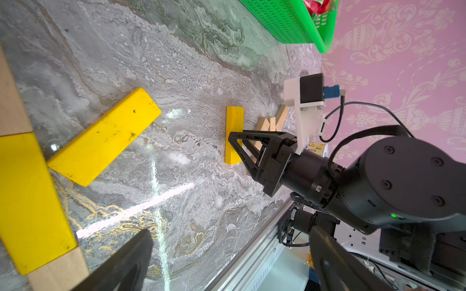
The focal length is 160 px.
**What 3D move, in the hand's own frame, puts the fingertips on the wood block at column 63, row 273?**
That's 5.2 inches left, 2.3 inches down and 0.4 inches forward.

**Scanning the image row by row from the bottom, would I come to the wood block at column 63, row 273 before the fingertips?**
Yes.

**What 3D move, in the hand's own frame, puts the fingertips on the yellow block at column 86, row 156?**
That's 4.6 inches left, 0.8 inches up and 2.0 inches forward.

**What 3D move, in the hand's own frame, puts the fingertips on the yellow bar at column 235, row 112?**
That's 0.3 inches right, 0.4 inches up and 7.7 inches forward.

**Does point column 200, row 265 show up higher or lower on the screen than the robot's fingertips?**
Point column 200, row 265 is lower in the picture.

